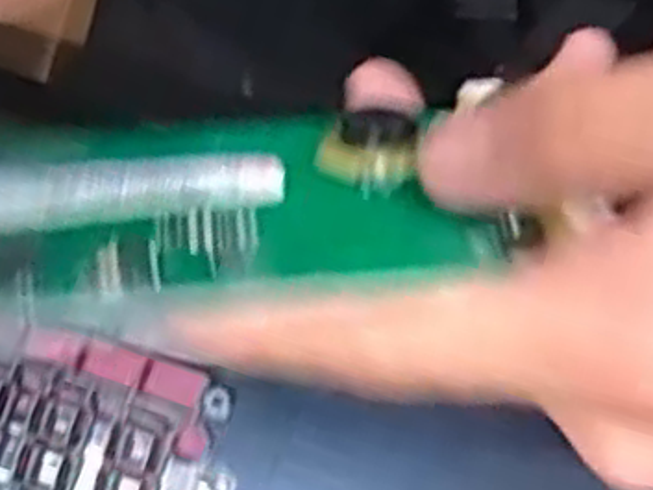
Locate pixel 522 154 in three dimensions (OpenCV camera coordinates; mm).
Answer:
(29, -13, 177)

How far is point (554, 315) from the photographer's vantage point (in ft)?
0.530

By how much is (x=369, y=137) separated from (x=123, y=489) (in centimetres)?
11.8

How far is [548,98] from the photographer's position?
17.6 centimetres

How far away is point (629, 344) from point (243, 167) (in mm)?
77

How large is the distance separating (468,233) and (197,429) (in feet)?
0.395

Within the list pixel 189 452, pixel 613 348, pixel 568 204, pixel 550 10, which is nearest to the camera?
pixel 613 348

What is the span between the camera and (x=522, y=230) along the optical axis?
18.6cm

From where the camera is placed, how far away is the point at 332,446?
283 millimetres

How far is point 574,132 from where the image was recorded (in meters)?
0.172

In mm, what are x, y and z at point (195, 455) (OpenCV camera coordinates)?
(-30, 48, 283)

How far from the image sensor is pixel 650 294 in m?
0.156

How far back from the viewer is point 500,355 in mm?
165

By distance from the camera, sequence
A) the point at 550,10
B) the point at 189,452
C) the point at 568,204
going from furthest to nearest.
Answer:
the point at 550,10, the point at 189,452, the point at 568,204

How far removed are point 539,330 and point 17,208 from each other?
0.085 meters

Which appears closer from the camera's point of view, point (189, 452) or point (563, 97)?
point (563, 97)

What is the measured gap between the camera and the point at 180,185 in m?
0.200

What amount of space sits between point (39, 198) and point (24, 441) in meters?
0.110

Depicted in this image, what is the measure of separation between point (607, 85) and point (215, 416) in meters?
0.145

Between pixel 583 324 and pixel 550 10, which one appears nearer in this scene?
pixel 583 324

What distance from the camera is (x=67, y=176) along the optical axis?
0.651ft

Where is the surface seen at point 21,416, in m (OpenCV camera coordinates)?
(-0.071, 0.040, 0.289)
